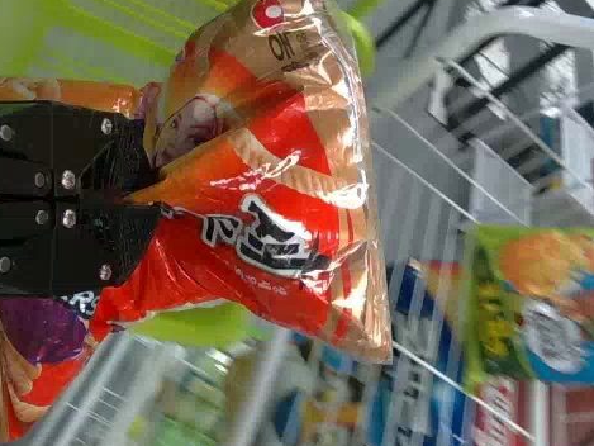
What's the depth of the spot at (341, 383) in this frame in meters? Round it.
0.47
What's the depth of the spot at (474, 250) in this frame in meters? Round it.
0.45
What's the depth of the spot at (371, 404) in this frame in meters? Round it.
0.44
What's the depth of the spot at (530, 178) in this frame in meters? Round it.
2.32
What's the depth of the spot at (431, 109) in this frame in meters? Round it.
2.29
What's the depth of the spot at (177, 279) in this frame in meters? Round it.
0.17
